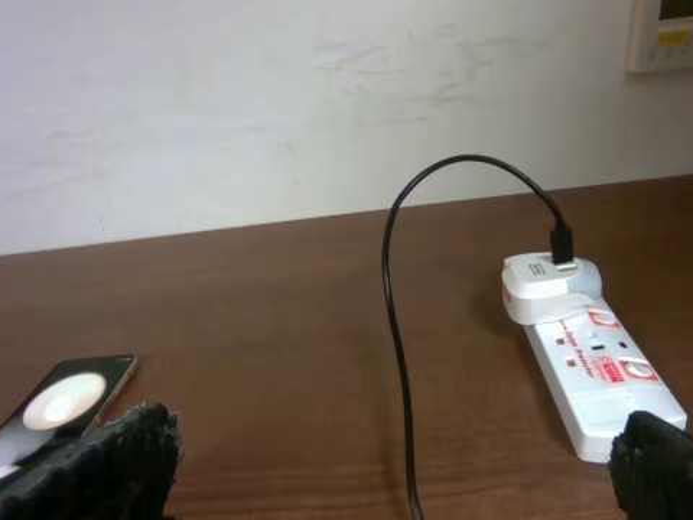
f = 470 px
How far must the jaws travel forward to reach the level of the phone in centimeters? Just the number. 19.1
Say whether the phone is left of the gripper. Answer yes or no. yes
